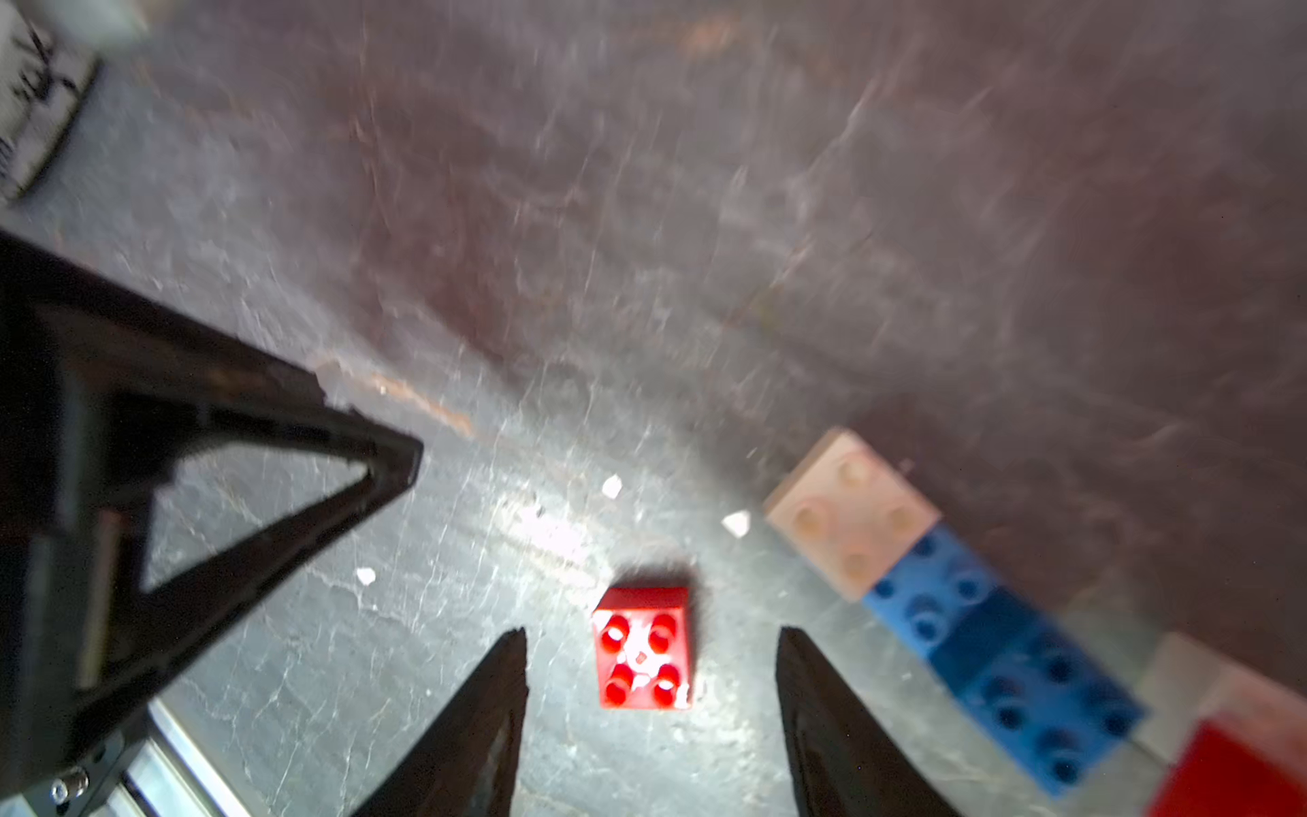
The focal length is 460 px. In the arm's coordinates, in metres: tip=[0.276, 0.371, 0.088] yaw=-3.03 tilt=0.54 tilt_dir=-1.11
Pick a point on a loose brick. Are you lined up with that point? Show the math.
Loose brick: at (642, 646)
Where the gripper would land: (689, 554)
Offset right in the picture ≈ -0.014 m
Offset up in the picture ≈ -0.025 m
Picture right, in the arm's axes = (cos(yaw), sin(yaw)) = (cos(-3.03), sin(-3.03)) = (-0.994, -0.111)
Picture up, in the arm's axes = (-sin(yaw), cos(yaw)) = (0.111, -0.994)
Move = offset right × picture right + offset up × picture up = -0.014 × (-0.994, -0.111) + (-0.025) × (0.111, -0.994) = (0.011, 0.026) m
New position = tip + move = (0.276, 0.371) + (0.011, 0.026) = (0.287, 0.397) m
Distance to move = √(0.011² + 0.026²) = 0.028 m
Lined up (within 0.02 m)? 0.028 ≥ 0.02, so no
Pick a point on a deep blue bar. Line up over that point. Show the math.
Deep blue bar: at (1004, 650)
Where the gripper would land: (689, 554)
Offset right in the picture ≈ 0.086 m
Offset up in the picture ≈ -0.009 m
Picture right, in the arm's axes = (cos(yaw), sin(yaw)) = (cos(-3.03), sin(-3.03)) = (-0.994, -0.111)
Picture up, in the arm's axes = (-sin(yaw), cos(yaw)) = (0.111, -0.994)
Move = offset right × picture right + offset up × picture up = 0.086 × (-0.994, -0.111) + (-0.009) × (0.111, -0.994) = (-0.086, -0.001) m
New position = tip + move = (0.276, 0.371) + (-0.086, -0.001) = (0.190, 0.370) m
Distance to move = √((-0.086)² + (-0.001)²) = 0.086 m
Lined up before the move (within 0.02 m)? 0.086 ≥ 0.02, so no
